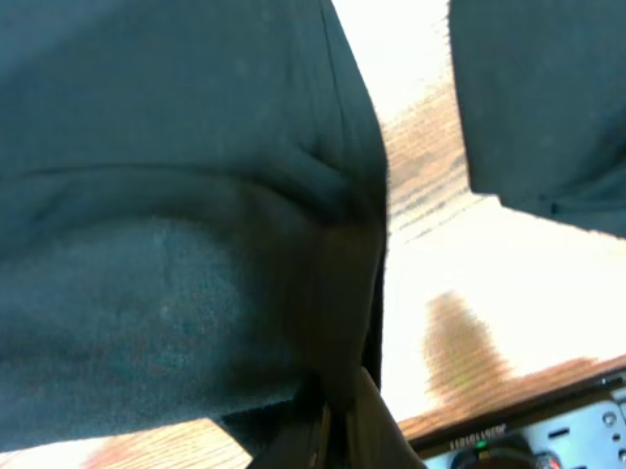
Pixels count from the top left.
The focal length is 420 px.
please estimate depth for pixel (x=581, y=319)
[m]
0.293 m.
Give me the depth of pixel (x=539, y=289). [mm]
289 mm.
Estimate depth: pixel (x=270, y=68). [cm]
25.1 cm.
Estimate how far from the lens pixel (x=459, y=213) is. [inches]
10.9 in.
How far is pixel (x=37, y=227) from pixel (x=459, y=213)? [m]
0.284 m.
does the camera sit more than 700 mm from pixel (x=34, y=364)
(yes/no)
No.
